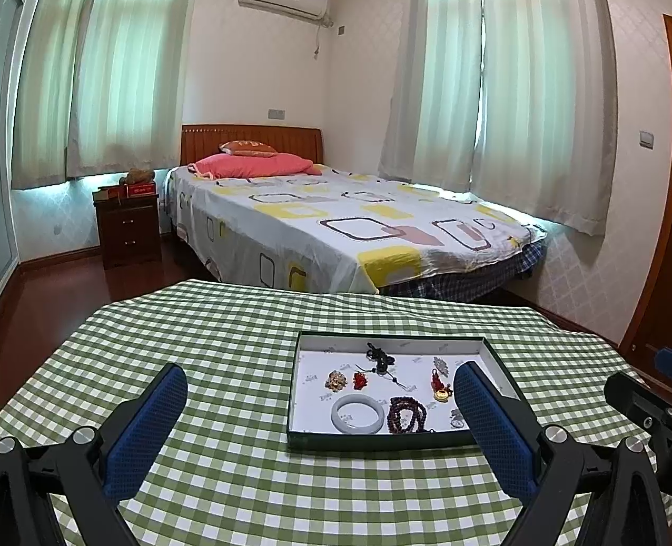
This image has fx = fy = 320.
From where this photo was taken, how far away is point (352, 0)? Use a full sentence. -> The distance from the camera to point (352, 0) comes out to 2.28 m.
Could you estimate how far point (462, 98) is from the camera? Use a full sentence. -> The image puts point (462, 98) at a depth of 1.74 m.
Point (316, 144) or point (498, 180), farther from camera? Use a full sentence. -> Of point (316, 144) and point (498, 180), the one farther from the camera is point (316, 144).
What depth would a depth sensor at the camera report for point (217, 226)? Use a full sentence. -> The scene depth at point (217, 226) is 1.38 m.
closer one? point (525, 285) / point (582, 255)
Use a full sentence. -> Between point (525, 285) and point (582, 255), the lens is nearest to point (582, 255).
